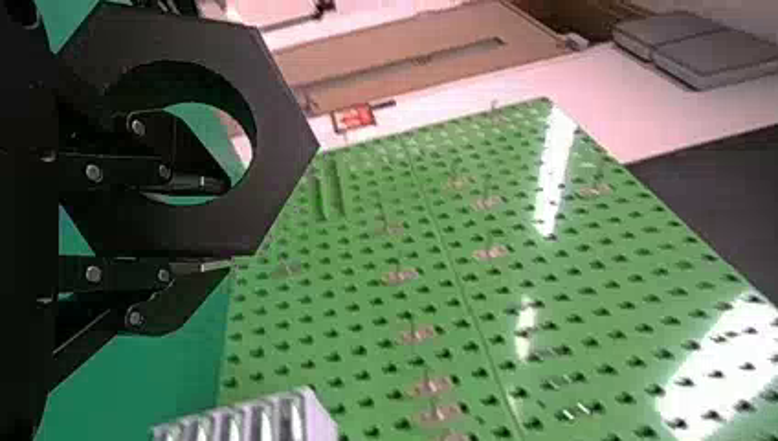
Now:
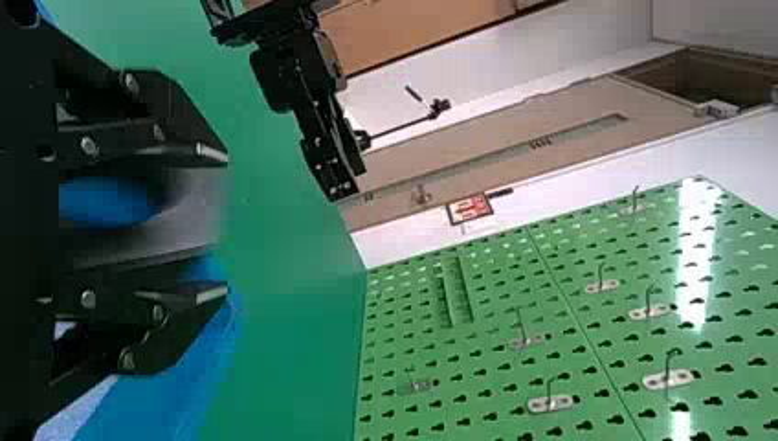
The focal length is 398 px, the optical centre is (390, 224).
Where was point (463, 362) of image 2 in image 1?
[331, 248]
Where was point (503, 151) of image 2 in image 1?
[391, 64]
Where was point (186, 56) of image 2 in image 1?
out of view
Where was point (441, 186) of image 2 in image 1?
[328, 95]
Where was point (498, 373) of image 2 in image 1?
[360, 255]
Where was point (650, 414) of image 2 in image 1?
[472, 279]
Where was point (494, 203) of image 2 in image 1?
[377, 114]
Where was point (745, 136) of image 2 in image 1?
[587, 67]
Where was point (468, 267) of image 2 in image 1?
[345, 169]
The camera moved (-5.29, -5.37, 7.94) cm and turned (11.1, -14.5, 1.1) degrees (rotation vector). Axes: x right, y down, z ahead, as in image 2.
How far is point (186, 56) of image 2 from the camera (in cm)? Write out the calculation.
Same point in image 1: out of view, so can't triangulate
Estimated depth ≈ 65.1 cm
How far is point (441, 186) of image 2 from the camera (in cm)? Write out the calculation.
Same point in image 1: (328, 95)
Lens distortion: small
With the camera's turn undone = (328, 95) rotated by (-11.1, 14.5, -1.1) degrees = (428, 177)
Shift in x = 428 - 441 = -13 px
Pixels from centre = 428 - 390 = 38 px
Depth = (focal length · move right - pixels from centre · move ahead) / shift = (398 · (-5.29) - 38 · 7.94) / (-13) = (-2105.42 - 301.72) / (-13) = -2407.14 / (-13) = 185.2 cm
